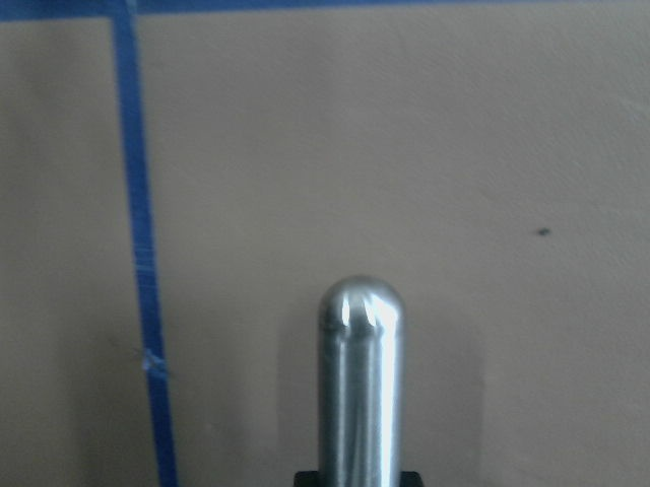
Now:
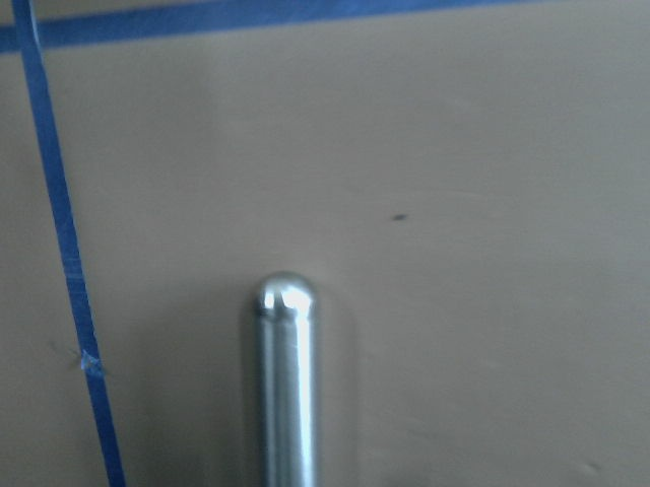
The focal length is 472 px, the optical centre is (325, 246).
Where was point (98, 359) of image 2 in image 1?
[162, 360]
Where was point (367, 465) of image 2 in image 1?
out of view
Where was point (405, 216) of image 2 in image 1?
[550, 231]
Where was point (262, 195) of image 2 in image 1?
[376, 195]
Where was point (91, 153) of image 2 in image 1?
[181, 135]
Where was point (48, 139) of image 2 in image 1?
[131, 116]
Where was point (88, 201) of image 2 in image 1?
[171, 188]
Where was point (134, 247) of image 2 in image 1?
[218, 242]
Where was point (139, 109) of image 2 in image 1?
[243, 88]
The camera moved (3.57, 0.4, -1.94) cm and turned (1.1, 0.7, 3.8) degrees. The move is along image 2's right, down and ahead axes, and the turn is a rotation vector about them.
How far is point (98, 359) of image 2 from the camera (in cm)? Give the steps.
Match in image 1: (162, 360)
Lens distortion: small
Without the rotation = (162, 360) rotated by (-1.1, -0.7, -3.8) degrees = (163, 381)
Parallax in x = 163 - 98 = 65 px
Pixels from centre = 163 - 325 = -162 px
Depth = (focal length · move right - pixels from centre · move ahead) / parallax = (472 · 3.57 - (-162) · (-1.94)) / 65 = (1685.04 - 314.28) / 65 = 1370.76 / 65 = 21.1 cm
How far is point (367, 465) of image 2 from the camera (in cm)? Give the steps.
Match in image 1: out of view, so can't triangulate
Depth by eye ≈ 19.1 cm
